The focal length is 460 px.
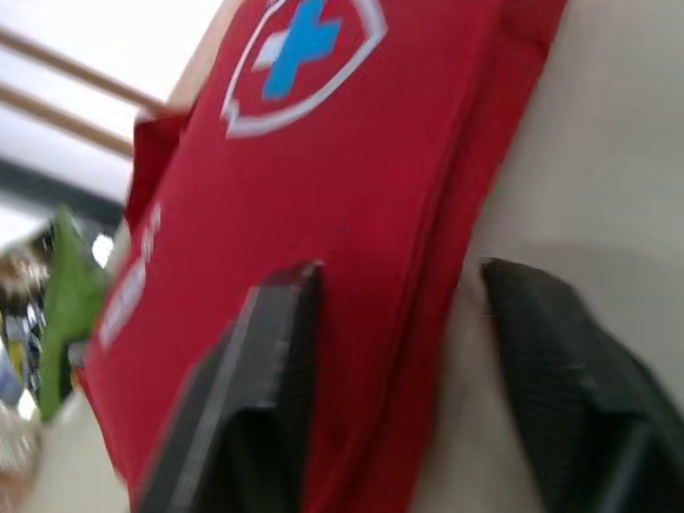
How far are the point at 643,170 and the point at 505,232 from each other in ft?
0.096

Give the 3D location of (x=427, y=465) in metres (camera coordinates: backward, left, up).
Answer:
(-0.094, -0.018, -0.043)

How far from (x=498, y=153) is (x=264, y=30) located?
0.132 meters

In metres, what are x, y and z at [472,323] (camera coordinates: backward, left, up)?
(-0.097, -0.028, -0.014)

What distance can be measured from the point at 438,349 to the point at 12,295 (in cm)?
46.6

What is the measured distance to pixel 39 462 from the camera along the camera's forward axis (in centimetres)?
40.3

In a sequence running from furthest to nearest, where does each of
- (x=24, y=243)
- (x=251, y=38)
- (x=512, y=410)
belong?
(x=24, y=243), (x=251, y=38), (x=512, y=410)

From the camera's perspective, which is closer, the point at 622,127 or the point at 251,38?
the point at 622,127

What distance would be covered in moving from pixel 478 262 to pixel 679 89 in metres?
0.054

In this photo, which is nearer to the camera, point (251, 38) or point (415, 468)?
point (415, 468)

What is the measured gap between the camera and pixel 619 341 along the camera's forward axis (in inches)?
3.09

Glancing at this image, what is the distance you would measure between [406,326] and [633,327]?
0.041 metres

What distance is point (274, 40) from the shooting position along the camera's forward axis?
0.183m

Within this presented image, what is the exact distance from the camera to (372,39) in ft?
0.453

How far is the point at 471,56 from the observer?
0.357 ft

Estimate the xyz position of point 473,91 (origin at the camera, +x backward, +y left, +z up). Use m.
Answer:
(-0.108, -0.031, 0.039)

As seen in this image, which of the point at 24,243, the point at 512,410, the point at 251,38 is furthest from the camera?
the point at 24,243

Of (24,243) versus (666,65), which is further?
(24,243)

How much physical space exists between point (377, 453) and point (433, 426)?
13 millimetres

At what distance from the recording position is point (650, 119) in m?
0.093

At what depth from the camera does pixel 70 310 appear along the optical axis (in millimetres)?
434

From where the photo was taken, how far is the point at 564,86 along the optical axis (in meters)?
0.109

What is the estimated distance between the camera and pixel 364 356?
0.093 metres
